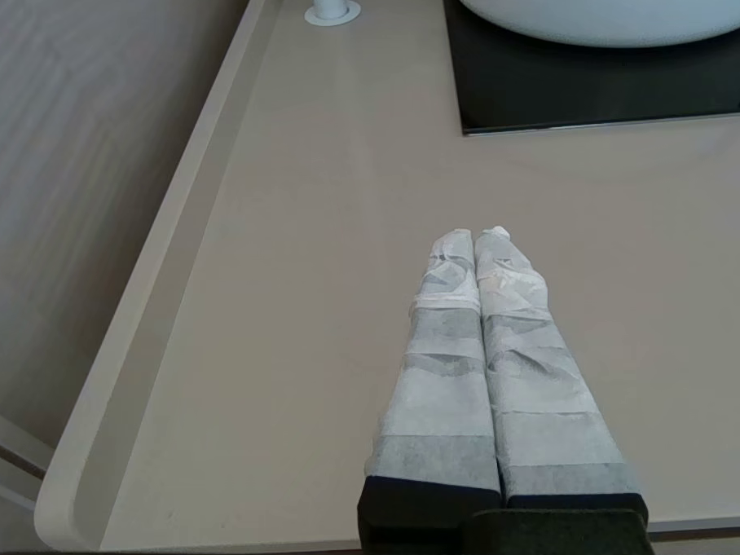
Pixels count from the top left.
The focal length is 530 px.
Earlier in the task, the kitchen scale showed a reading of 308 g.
In terms of distance to the camera, which is greater: the spot @ x=150, y=282 or the spot at x=535, y=155?

spot at x=535, y=155

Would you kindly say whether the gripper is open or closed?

The gripper is closed.

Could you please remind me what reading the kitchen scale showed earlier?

308 g.

What depth would a depth sensor at the camera report for the spot at x=310, y=162, in centimetres? Leave out the unit.

38.9

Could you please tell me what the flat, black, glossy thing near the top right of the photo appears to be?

It looks like a black cooktop set on the counter.

i need the depth for the spot at x=103, y=411
(Unit: centimetres) Leave out the unit.

25.4

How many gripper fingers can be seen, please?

Two fingers.

Let me know the depth of the spot at x=685, y=319. (Unit: centimetres) Leave out the unit.

26.3

